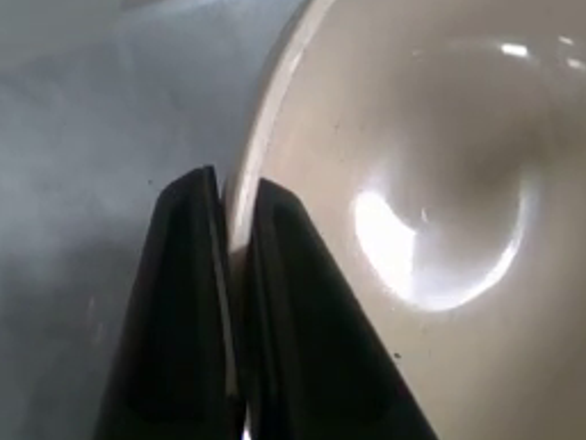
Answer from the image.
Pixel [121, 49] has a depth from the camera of 0.680 m.
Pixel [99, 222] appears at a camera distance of 0.672 m.
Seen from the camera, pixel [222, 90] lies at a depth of 0.703 m.
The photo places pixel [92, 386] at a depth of 0.669 m.
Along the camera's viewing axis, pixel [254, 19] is 0.711 m out.
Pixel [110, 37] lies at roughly 0.677 m from the camera.
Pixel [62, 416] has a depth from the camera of 0.660 m.
